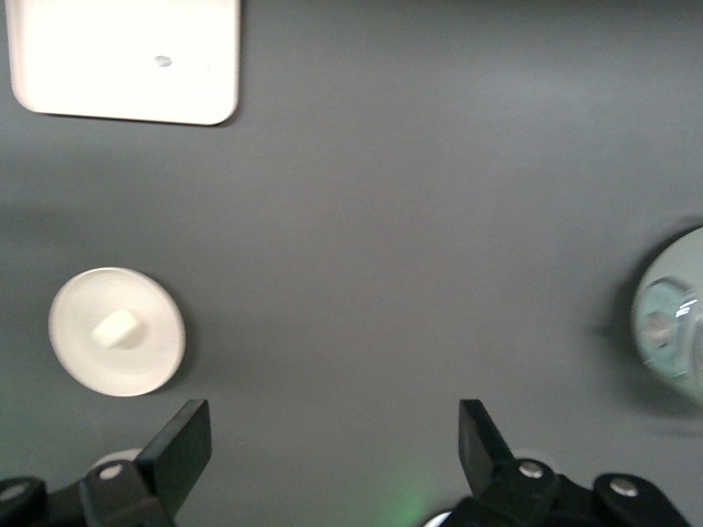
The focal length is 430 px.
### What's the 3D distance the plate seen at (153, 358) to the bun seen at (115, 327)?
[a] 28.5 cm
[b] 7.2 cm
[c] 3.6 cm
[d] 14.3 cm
b

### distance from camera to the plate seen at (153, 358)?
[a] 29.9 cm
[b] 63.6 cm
b

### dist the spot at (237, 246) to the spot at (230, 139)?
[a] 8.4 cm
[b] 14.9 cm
b

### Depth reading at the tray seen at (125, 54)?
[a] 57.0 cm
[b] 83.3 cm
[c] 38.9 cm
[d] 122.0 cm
a

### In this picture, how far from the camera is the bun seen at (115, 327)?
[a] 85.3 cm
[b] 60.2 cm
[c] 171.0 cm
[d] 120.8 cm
b

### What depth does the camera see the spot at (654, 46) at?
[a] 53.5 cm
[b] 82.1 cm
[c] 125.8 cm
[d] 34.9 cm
a

